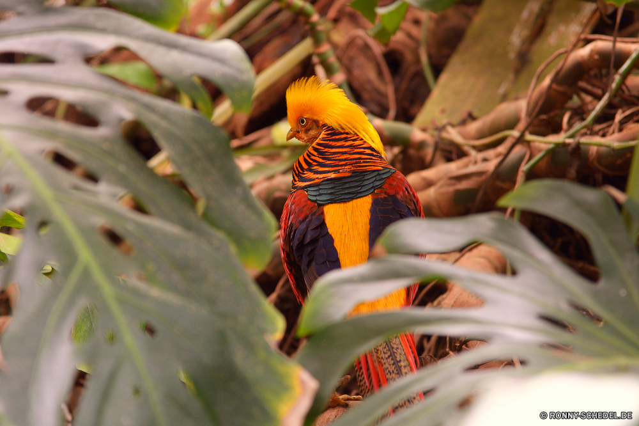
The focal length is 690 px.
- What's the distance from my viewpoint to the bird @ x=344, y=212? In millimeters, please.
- Approximately 783 mm.
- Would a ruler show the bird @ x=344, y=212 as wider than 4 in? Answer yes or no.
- Yes.
